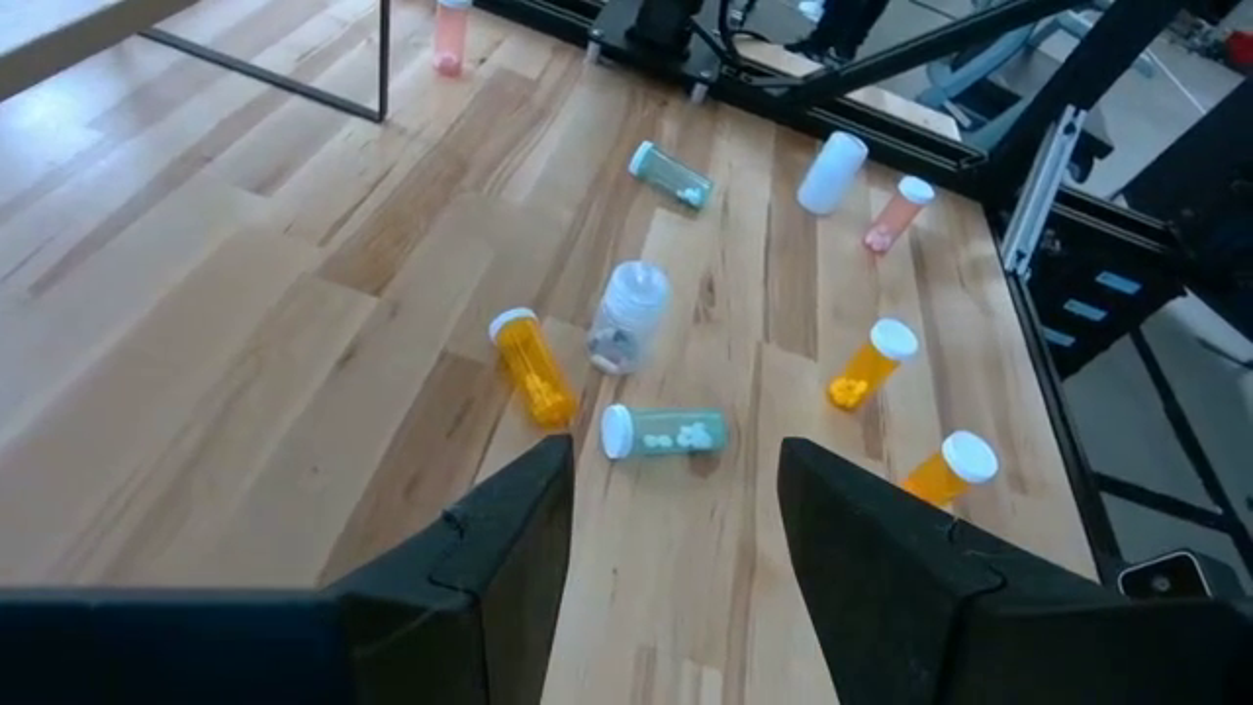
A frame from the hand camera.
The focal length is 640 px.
> If the white cap located at (968, 453) were turned to face the orange bottle located at (515, 333), would it be facing to the right or left in the photo?
left
> With only leftward moves allowed in the camera's view, which of the white cap located at (968, 453) or the orange bottle located at (515, 333) should be moved to close the gap between them?
the white cap
> Sweeping your gaze up the frame from its lower edge, which would you notice first, the orange bottle located at (515, 333) or the white cap located at (968, 453)?
the white cap
